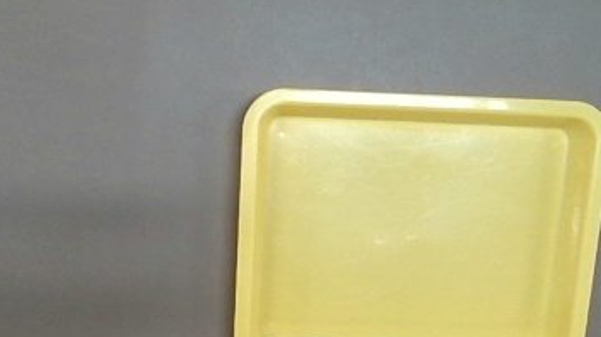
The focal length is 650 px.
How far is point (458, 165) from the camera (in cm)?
61.4
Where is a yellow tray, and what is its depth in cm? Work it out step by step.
Pixel: (420, 235)
Edge pixels: (238, 230), (598, 244)
Size in pixels = √((598 - 238)² + (244 - 230)²) = 360 px
Real size ≈ 33.6 cm
Distance = focal length × real size / size in pixels = 650 × 33.6 / 360 = 60.7 cm
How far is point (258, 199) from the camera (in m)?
0.599
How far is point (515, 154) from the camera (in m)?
0.612
